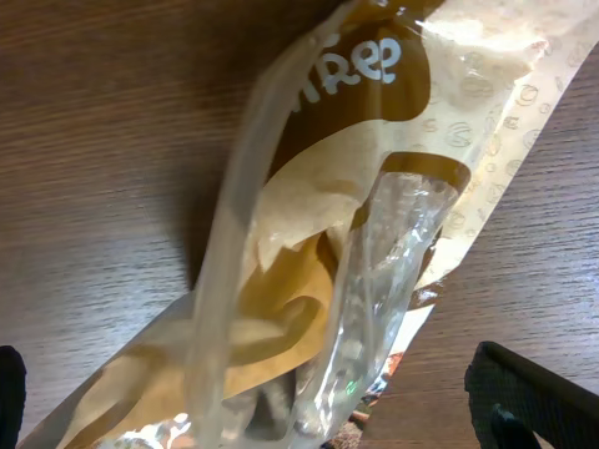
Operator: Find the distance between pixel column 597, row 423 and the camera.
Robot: 6.5 cm
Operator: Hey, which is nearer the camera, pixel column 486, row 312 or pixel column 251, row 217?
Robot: Pixel column 251, row 217
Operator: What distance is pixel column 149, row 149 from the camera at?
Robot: 13.9 cm
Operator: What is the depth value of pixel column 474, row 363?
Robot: 9.6 cm
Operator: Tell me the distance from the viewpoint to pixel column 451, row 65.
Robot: 9.5 cm
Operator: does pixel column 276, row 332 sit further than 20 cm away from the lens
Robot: No
